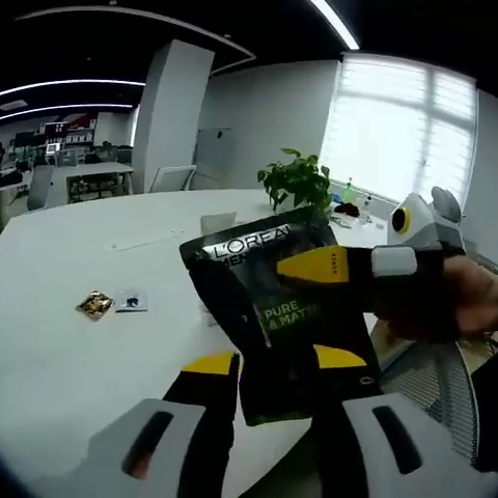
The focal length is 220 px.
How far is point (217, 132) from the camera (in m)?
3.250
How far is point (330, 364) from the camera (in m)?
0.090
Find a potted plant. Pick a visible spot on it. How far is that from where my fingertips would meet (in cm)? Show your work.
Where the fingertips would meet: at (263, 333), depth ≈ 12.4 cm
Potted plant: at (296, 177), depth ≈ 98.9 cm
Ahead = object depth - fingertip depth = 98.9 - 12.4 = 86.5 cm
Right of the fingertips ≈ 13.7 cm
Down from the fingertips ≈ -38.2 cm
Distance = sqrt(ahead^2 + right^2 + down^2) = sqrt(86.5^2 + 13.7^2 + (-38.2)^2) = 95.5 cm
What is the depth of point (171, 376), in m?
0.240
